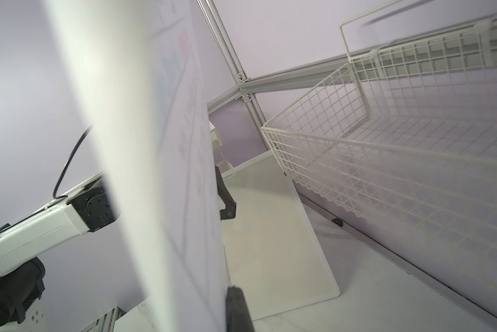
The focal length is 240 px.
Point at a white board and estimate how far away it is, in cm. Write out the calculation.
Position in the image: (279, 270)
Edge pixels: (234, 168), (295, 308)
Span in the image = √((295 − 234)² + (308 − 168)²) = 153 px
True span ≈ 30.6 cm
Depth = focal length × true span ÷ span in the image = 240 × 30.6 ÷ 153 = 48.0 cm
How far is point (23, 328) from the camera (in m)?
0.43
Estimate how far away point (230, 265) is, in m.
0.54
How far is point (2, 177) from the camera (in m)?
0.68
